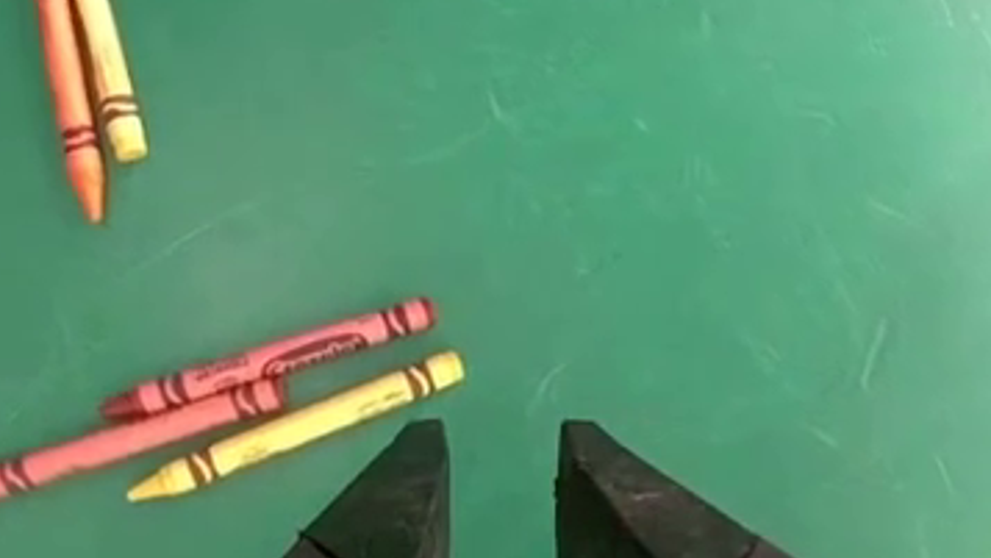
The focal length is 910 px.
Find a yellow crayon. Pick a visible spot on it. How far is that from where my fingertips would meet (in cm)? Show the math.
Where the fingertips would meet: pixel (520, 472), depth: about 10.9 cm
Yellow crayon: pixel (417, 381), depth: about 23.9 cm
Forward = object depth - fingertip depth = 23.9 - 10.9 = 13.0 cm
Right of the fingertips: about -1.4 cm
Down from the fingertips: about -0.2 cm
Total distance = sqrt(forward^2 + right^2 + down^2) = sqrt(13.0^2 + (-1.4)^2 + (-0.2)^2) = 13.1 cm
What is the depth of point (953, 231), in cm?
26.4
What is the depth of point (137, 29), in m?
0.25
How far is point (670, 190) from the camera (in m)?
0.26
